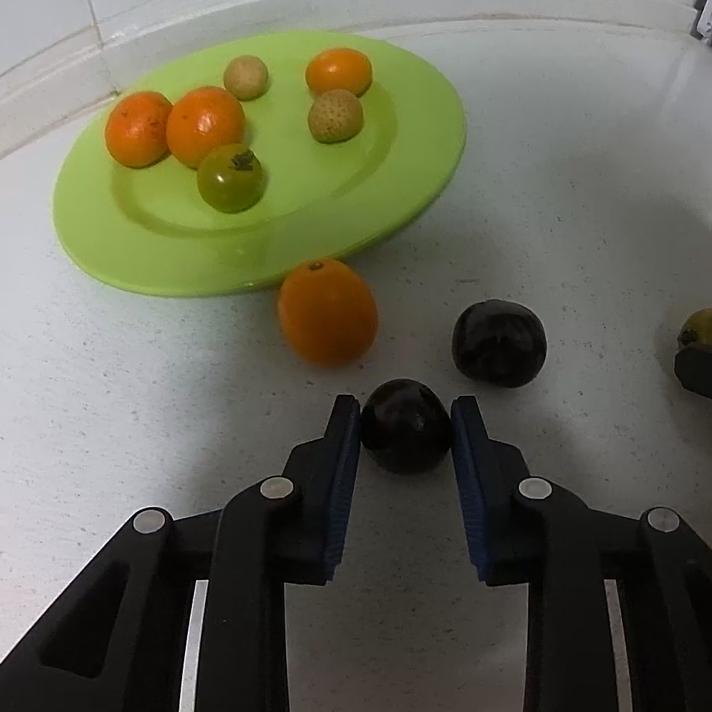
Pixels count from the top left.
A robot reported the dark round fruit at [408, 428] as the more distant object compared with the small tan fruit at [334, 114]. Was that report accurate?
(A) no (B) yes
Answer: (A)
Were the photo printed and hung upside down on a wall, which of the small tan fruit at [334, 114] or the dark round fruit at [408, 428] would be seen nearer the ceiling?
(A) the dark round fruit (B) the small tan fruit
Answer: (A)
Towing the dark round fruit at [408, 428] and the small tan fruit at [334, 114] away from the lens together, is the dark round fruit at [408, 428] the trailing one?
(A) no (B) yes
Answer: (B)
